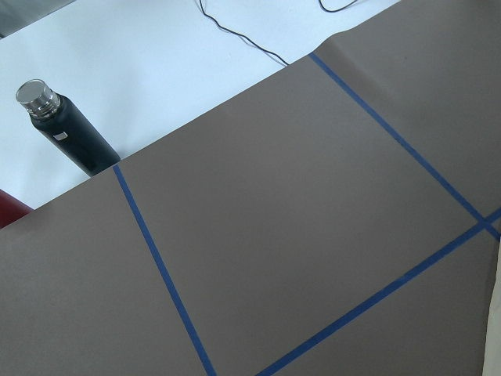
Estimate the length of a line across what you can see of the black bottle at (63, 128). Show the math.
Real size ≈ 6.5 cm
Opposite edges: (52, 141), (80, 112)
Size in pixels = √((80 − 52)² + (141 − 112)²) = 40 px
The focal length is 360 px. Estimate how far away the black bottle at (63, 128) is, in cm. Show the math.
Depth = focal length × real size / size in pixels = 360 × 6.5 / 40 = 58.5 cm
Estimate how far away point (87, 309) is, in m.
0.511
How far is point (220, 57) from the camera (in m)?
0.850
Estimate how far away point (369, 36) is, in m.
0.665
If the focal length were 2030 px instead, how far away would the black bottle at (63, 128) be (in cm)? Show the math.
Depth = focal length × real size / size in pixels = 2030 × 6.5 / 40 = 329.9 cm
